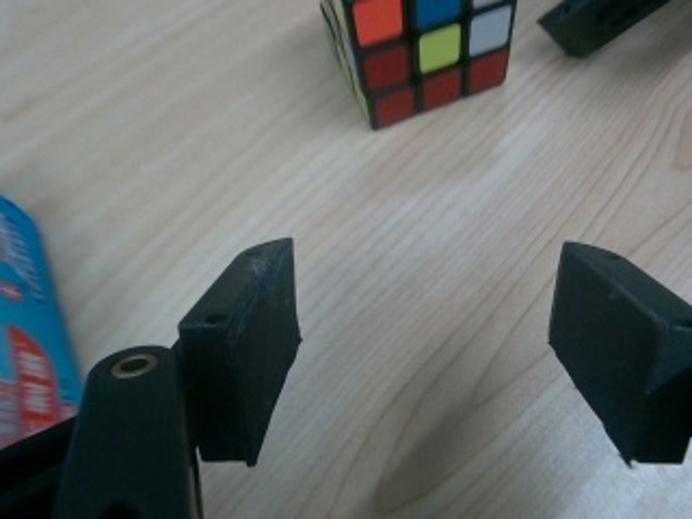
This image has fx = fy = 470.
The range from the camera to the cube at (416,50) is 5.9 in.
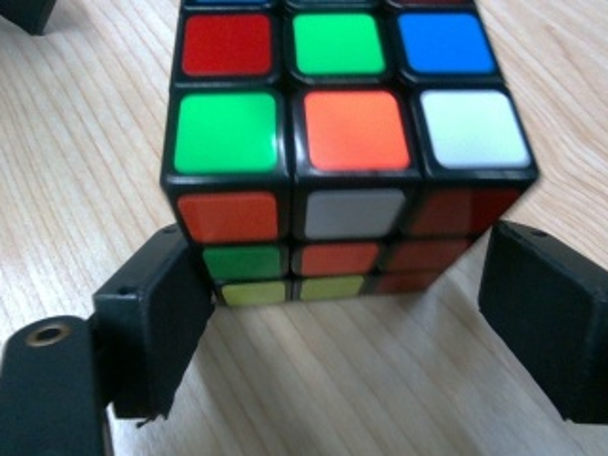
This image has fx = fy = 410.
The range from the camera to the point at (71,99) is 5.3 in.
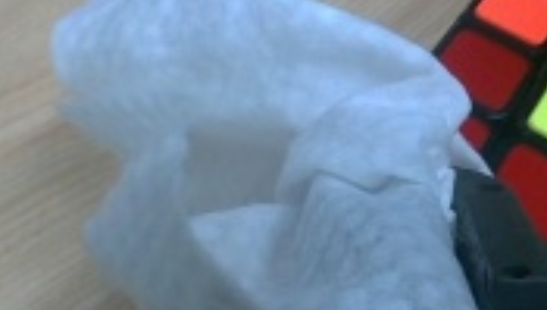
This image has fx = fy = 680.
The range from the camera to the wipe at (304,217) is 2.9 in.
